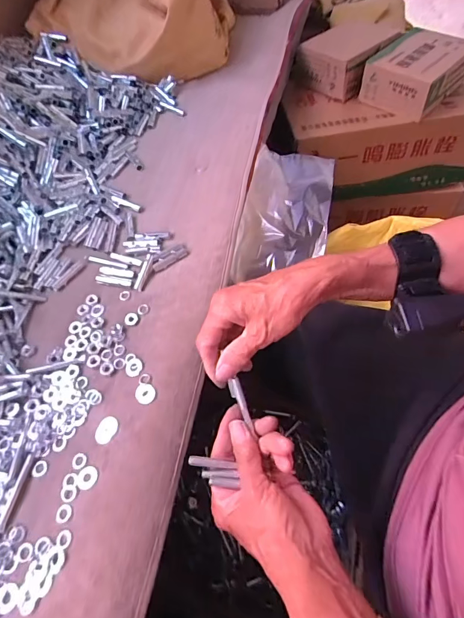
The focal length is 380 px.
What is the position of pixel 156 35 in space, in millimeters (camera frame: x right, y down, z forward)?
(-118, -424, 536)

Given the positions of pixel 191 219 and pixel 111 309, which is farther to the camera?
pixel 191 219

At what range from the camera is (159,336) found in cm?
40.8

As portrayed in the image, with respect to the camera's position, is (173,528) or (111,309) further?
(173,528)

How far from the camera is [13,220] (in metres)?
0.481

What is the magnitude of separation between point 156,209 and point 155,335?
0.597 feet

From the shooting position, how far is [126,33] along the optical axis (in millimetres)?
550

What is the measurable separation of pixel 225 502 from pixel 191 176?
39.9cm

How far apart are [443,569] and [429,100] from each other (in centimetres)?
66.4

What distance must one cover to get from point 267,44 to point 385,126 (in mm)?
270

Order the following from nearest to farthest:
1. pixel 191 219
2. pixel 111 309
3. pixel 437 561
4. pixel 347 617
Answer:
pixel 347 617
pixel 437 561
pixel 111 309
pixel 191 219

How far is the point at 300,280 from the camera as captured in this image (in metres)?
0.315

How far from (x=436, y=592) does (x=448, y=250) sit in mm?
253

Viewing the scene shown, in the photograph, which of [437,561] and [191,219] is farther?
[191,219]

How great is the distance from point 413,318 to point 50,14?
0.700m

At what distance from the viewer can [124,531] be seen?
12.77 inches

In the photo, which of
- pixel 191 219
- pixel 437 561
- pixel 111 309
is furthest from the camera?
pixel 191 219

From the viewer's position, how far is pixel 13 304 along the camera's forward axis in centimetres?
42.0

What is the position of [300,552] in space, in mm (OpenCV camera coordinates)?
(47, 166, 289)

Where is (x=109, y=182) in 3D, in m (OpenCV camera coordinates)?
(-0.174, -0.183, 0.515)

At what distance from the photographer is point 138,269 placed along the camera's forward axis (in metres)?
0.449

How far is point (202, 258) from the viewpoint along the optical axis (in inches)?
17.67

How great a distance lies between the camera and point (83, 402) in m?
0.377
